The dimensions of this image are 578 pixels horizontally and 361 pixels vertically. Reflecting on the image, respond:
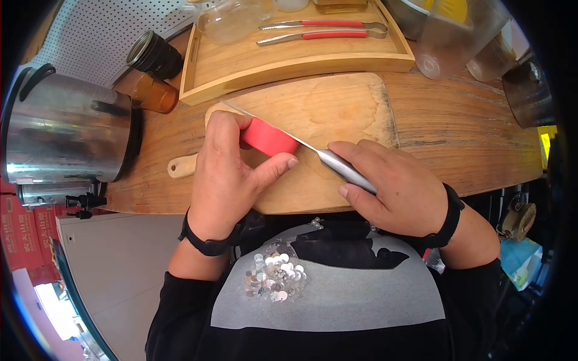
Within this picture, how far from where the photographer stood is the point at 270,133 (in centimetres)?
19.0

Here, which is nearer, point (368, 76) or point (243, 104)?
point (368, 76)

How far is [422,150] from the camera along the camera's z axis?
204mm

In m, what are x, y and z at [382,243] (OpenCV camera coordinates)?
(0.124, 0.075, 0.187)

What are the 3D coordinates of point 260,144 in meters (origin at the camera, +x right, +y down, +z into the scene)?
(-0.019, -0.037, 0.188)

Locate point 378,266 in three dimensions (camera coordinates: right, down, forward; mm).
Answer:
(102, 88, 155)

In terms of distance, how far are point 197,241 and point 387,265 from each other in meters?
0.209

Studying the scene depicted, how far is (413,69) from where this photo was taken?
0.651 feet

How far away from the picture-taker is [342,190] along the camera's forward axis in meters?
0.184

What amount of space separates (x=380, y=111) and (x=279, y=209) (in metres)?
0.188

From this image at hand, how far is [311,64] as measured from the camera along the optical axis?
0.704ft

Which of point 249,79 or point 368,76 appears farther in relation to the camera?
point 249,79

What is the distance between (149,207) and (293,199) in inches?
12.60

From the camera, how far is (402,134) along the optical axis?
21.3cm

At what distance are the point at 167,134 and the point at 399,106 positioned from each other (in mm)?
411

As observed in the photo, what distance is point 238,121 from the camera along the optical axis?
0.559 ft

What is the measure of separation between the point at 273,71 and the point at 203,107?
0.142 metres

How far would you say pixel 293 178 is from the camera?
0.236m

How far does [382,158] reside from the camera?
146 mm

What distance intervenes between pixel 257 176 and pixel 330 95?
14.6 cm
